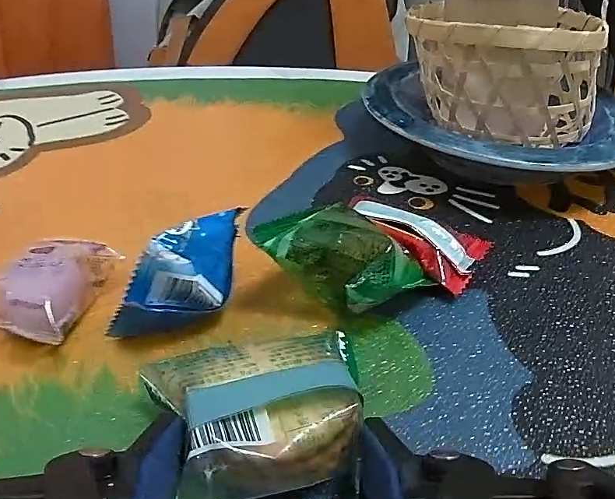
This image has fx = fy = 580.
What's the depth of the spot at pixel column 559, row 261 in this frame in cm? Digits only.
24.3
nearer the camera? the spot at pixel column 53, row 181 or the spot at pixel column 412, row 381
spot at pixel column 412, row 381
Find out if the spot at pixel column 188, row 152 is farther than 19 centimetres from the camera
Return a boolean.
true
